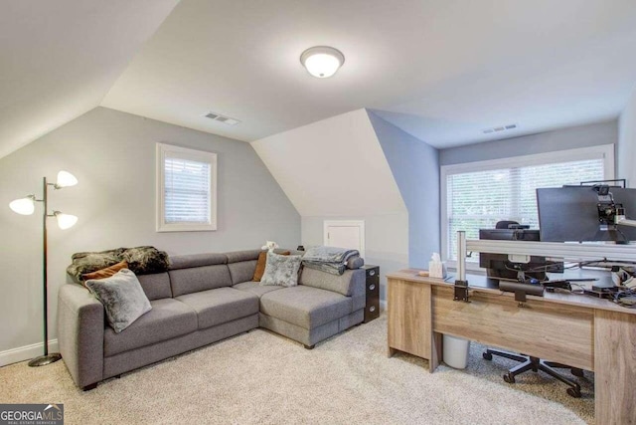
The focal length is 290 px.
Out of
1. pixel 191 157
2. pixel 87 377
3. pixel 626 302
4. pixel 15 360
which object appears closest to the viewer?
pixel 626 302

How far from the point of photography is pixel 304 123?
12.3 ft

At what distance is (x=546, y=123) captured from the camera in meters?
3.75

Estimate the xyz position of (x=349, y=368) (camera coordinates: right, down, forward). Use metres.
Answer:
(0.27, 1.36, 2.55)

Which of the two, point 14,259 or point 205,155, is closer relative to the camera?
point 14,259

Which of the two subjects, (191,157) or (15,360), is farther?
(191,157)

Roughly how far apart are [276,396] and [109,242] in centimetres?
250

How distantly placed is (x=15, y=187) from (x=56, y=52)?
2.15 m

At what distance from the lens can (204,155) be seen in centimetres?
404

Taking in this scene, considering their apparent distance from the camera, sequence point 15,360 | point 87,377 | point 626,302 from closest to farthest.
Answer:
point 626,302 → point 87,377 → point 15,360

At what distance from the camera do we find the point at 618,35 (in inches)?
77.4

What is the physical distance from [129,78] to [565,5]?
3.19 metres

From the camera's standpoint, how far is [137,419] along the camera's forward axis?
1.92 metres

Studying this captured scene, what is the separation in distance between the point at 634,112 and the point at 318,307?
3464 millimetres

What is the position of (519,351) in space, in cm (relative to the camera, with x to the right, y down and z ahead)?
(147, 102, 214)

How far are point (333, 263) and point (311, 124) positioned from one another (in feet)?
5.83

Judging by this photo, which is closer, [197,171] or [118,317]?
[118,317]

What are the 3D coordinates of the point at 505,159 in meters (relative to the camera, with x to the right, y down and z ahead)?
(2.81, -0.79, 4.39)

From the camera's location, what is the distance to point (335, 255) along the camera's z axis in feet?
12.0

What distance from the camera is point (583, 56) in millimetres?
2229

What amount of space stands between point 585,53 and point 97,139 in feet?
14.8

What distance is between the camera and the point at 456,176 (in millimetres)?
4918

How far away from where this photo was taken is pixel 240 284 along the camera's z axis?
393 cm
